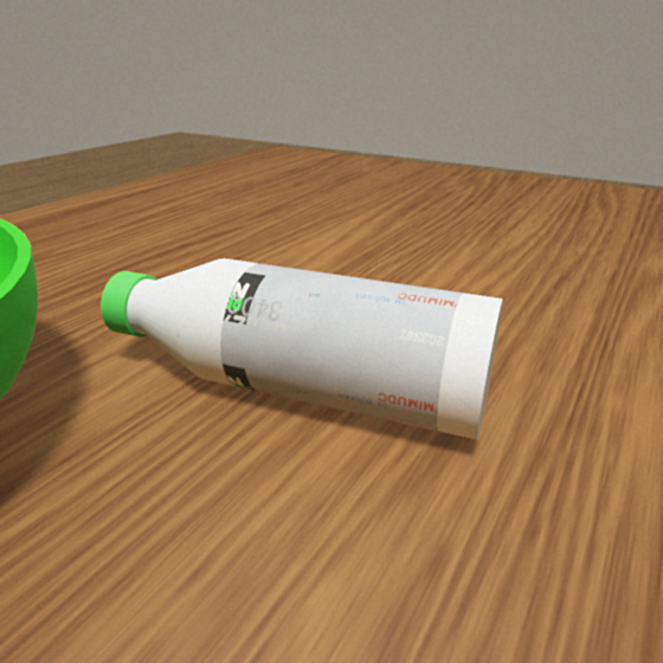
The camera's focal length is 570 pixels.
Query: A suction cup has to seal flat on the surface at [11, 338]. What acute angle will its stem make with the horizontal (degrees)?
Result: 7 deg
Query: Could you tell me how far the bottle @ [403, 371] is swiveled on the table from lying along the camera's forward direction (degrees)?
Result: 70 deg
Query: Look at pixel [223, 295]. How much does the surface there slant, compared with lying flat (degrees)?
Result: 38 deg
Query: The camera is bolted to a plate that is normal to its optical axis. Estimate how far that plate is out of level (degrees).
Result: 62 deg
